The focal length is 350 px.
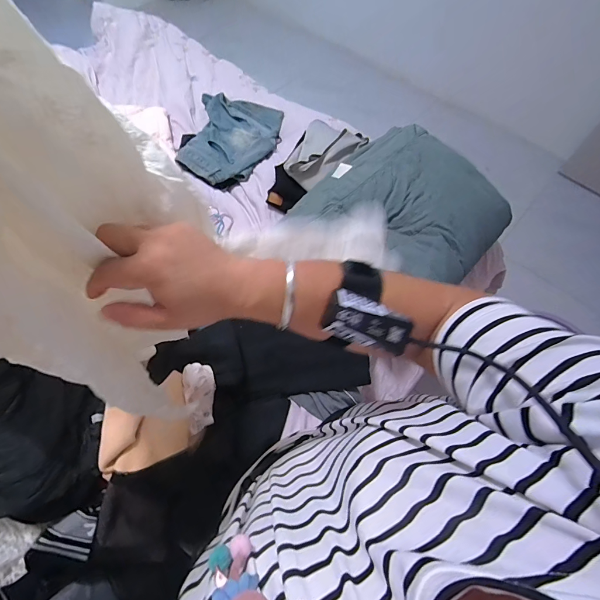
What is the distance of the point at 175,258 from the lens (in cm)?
26.0

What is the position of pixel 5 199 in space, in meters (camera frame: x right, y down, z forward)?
(-0.164, -0.056, 0.193)

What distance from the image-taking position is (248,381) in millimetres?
728

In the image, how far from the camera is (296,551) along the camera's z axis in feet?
0.72

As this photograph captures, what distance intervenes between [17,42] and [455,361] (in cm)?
34.4

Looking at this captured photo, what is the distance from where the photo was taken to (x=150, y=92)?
1.21 metres

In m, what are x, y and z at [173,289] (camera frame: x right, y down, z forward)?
(-0.095, -0.008, 0.259)

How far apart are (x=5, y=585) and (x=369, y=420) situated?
2.432 ft

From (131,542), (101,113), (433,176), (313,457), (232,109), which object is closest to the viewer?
(101,113)

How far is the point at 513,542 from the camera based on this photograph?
0.17 metres

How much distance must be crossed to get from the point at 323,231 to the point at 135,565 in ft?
2.21

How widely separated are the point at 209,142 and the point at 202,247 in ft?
3.03

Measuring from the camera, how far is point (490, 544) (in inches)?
6.69

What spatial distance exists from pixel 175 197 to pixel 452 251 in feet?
2.39

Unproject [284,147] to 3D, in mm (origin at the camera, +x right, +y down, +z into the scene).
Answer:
(-50, -492, 1112)

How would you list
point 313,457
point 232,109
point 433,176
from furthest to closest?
point 232,109
point 433,176
point 313,457

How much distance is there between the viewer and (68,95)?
0.709ft

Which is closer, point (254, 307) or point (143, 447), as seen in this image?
point (254, 307)

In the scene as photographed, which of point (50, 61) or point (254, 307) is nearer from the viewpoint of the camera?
point (50, 61)

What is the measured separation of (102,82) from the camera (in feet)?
3.87

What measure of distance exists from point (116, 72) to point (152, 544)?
1.45m

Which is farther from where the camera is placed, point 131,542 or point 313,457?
point 131,542

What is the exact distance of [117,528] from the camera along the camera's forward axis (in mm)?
598
